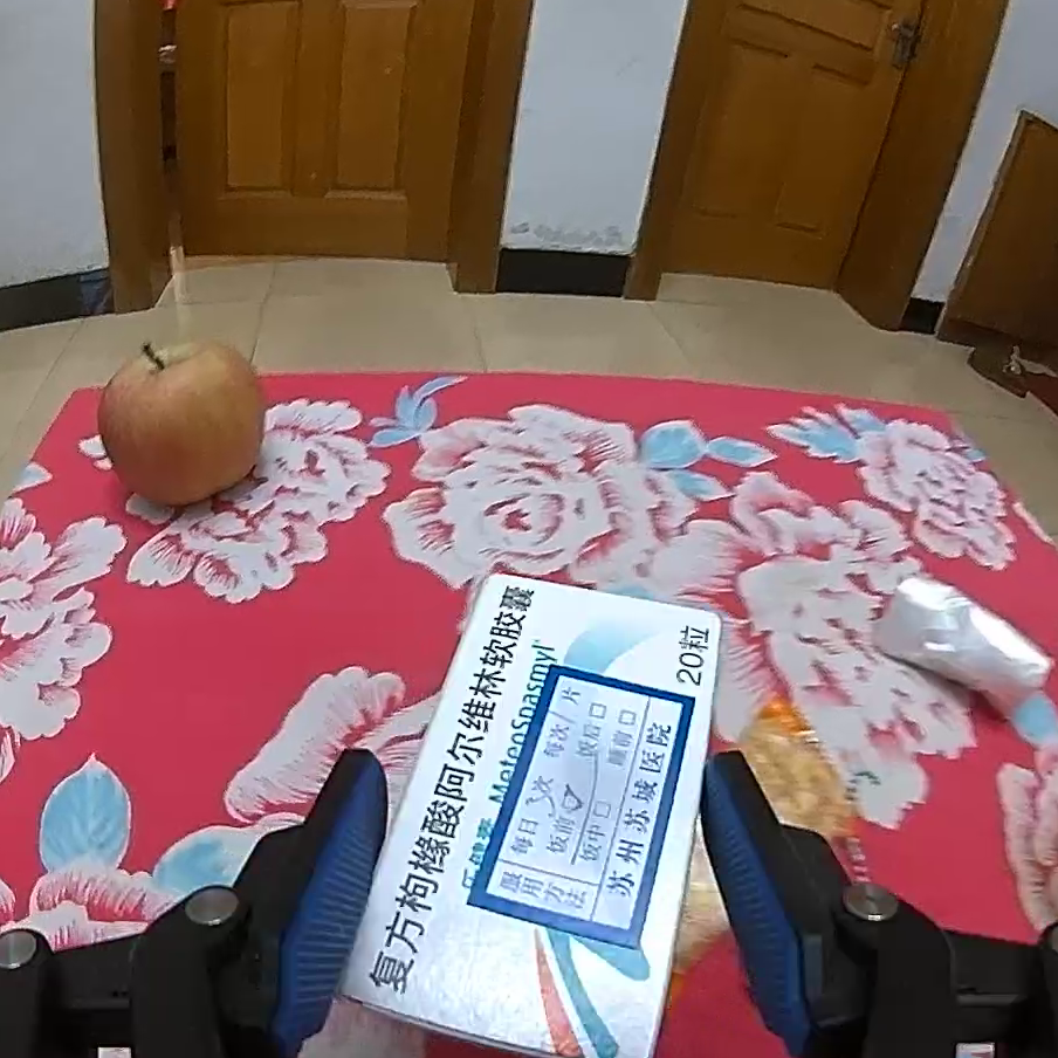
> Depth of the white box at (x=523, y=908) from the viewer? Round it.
0.10 m
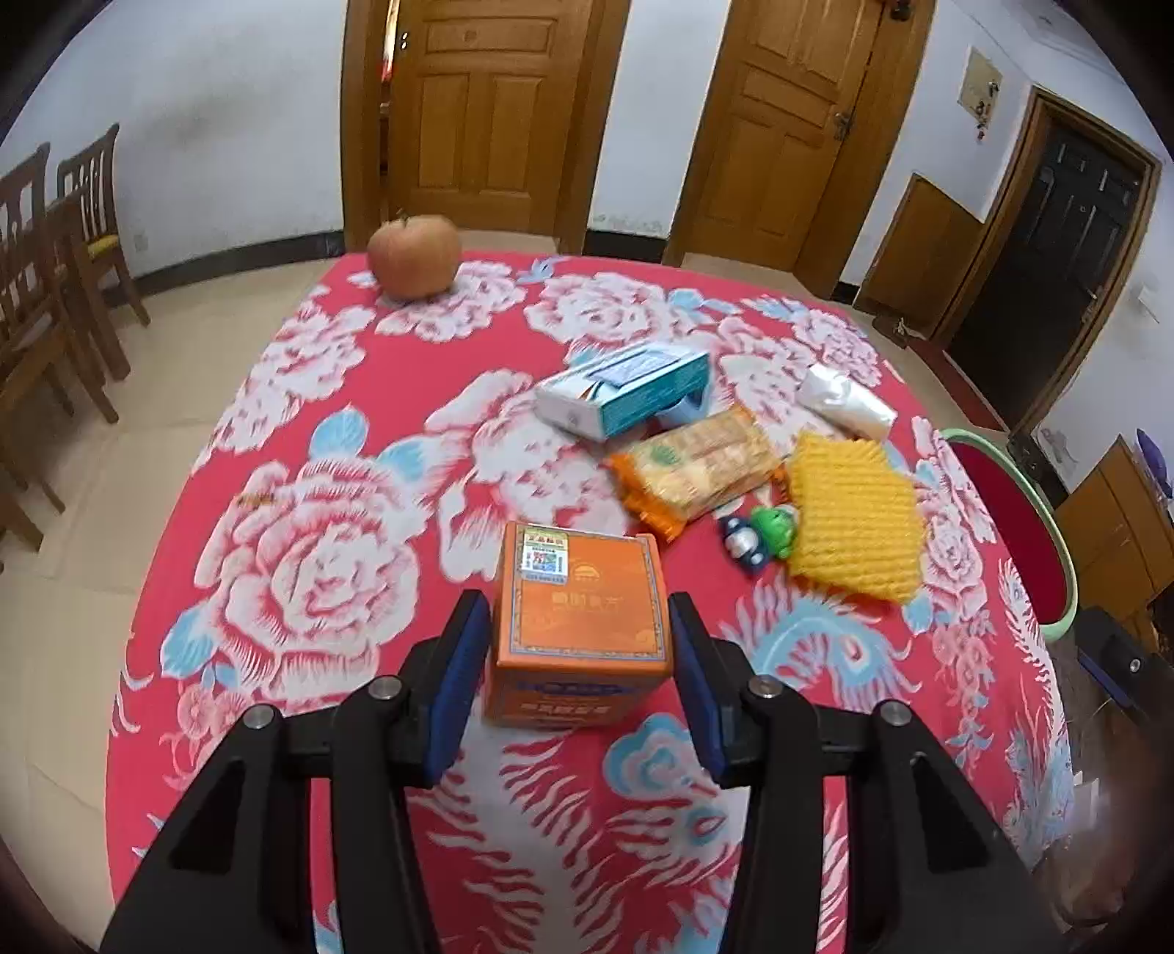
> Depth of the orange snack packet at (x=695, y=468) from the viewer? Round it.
0.20 m
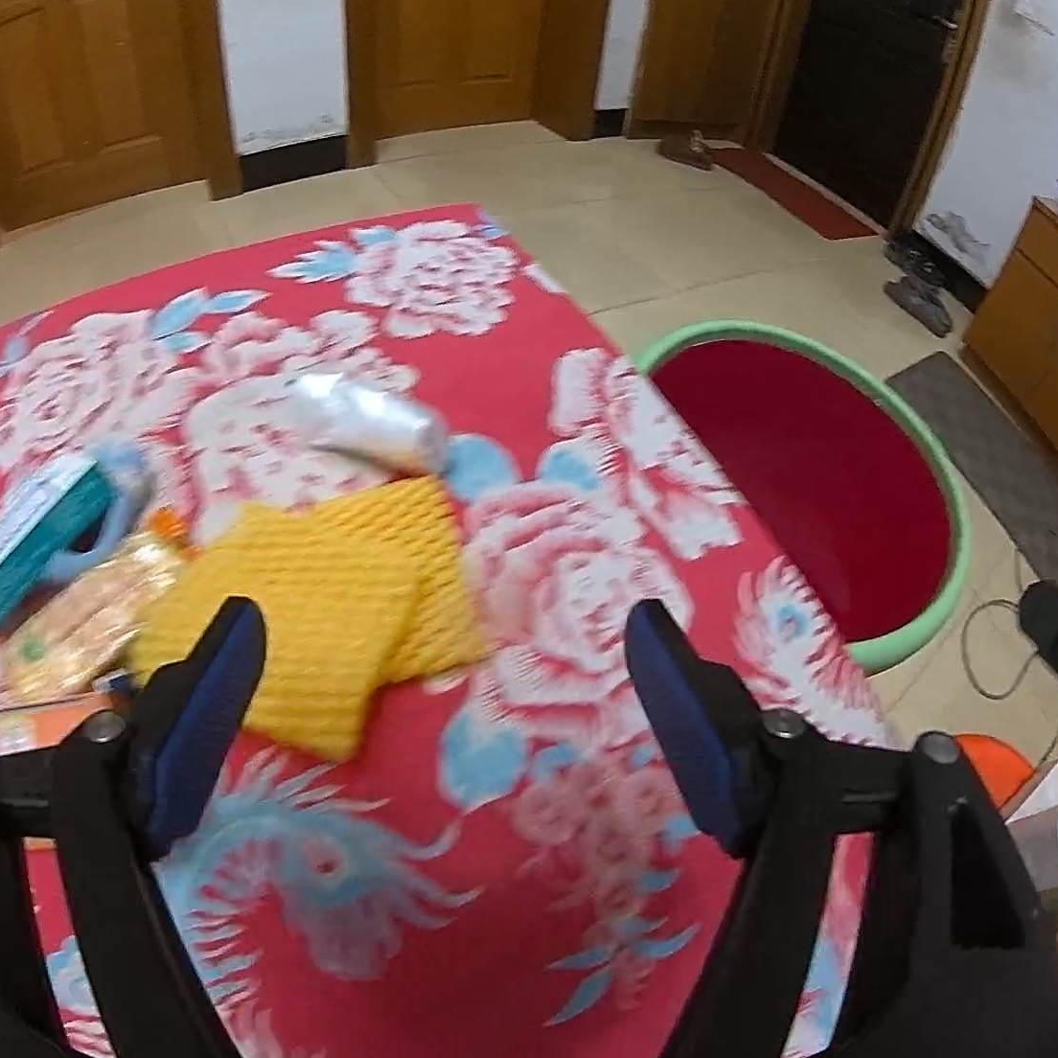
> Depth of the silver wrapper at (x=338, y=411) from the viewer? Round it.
0.25 m
